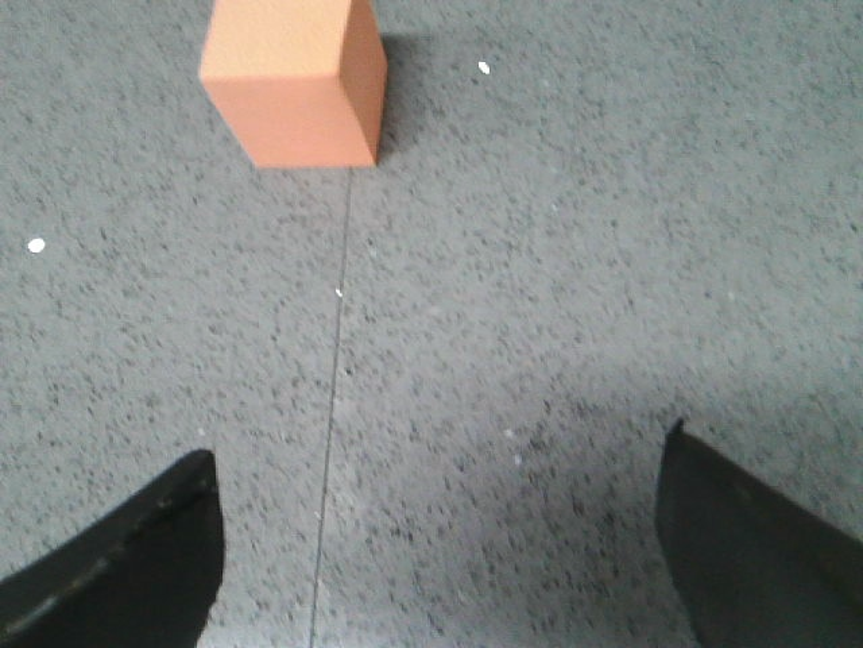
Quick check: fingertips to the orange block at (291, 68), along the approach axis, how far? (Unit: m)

I'd say 0.185 m.

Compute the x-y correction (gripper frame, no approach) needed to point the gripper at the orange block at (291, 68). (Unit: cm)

Shift 5.8 cm left and 6.7 cm up.

